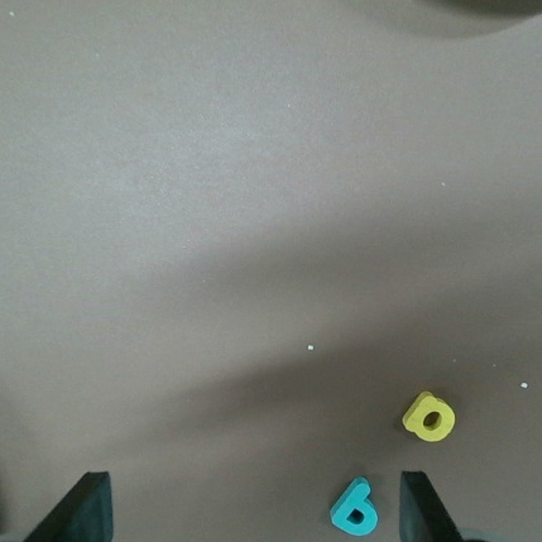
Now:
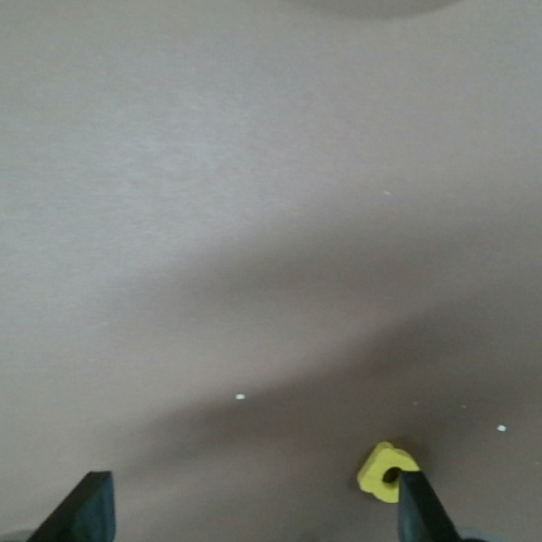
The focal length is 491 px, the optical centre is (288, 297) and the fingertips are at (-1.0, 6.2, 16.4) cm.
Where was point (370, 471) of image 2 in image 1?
[414, 414]
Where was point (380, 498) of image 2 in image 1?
[421, 437]
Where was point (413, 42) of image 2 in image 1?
[472, 58]
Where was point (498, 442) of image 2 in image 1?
[520, 397]
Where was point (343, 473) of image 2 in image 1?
[389, 415]
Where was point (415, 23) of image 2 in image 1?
[474, 42]
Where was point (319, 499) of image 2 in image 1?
[368, 436]
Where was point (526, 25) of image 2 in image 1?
out of view
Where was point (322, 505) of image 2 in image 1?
[371, 442]
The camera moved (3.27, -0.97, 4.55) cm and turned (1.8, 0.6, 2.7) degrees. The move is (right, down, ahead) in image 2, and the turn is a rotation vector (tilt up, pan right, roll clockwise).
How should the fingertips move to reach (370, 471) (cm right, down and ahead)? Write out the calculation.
Match in image 1: (414, 414)
Lens distortion: small
Corrected for the turn = (414, 414) rotated by (-1.8, -0.6, -2.7) degrees = (415, 424)
Shift in y = 424 - 471 = -47 px
Pixels from centre = 424 - 297 = 127 px
Depth = (focal length * move down - pixels from centre * move ahead) / shift = (491 * (-0.97) - 127 * 4.55) / (-47) = (-476.27 - 577.85) / (-47) = -1054.12 / (-47) = 22.4 cm
Right of the camera = (x - centre x) * depth / focal length = (370 - 288) * 22.4 / 491 = 3.7 cm
Down from the camera = (y - centre y) * depth / focal length = (471 - 297) * 22.4 / 491 = 7.9 cm
From the fingertips = (right, down, depth) - fingertips = (3.7, 7.9, 22.4) - (-1.0, 6.2, 16.4) = (4.7, 1.7, 6.0) cm
Would closing now pinch that exact spot? no
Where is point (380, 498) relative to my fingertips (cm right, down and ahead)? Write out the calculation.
Match in image 1: (421, 437)
Lens distortion: small
Corrected for the turn = (421, 437) rotated by (-1.8, -0.6, -2.7) degrees = (424, 447)
Shift in y = 447 - 498 = -51 px
Pixels from centre = 447 - 297 = 150 px
Depth = (focal length * move down - pixels from centre * move ahead) / shift = (491 * (-0.97) - 150 * 4.55) / (-51) = (-476.27 - 682.5) / (-51) = -1158.77 / (-51) = 22.7 cm
Right of the camera = (x - centre x) * depth / focal length = (380 - 288) * 22.7 / 491 = 4.3 cm
Down from the camera = (y - centre y) * depth / focal length = (498 - 297) * 22.7 / 491 = 9.3 cm
From the fingertips = (right, down, depth) - fingertips = (4.3, 9.3, 22.7) - (-1.0, 6.2, 16.4) = (5.3, 3.1, 6.3) cm
Would closing now pinch that exact spot? no
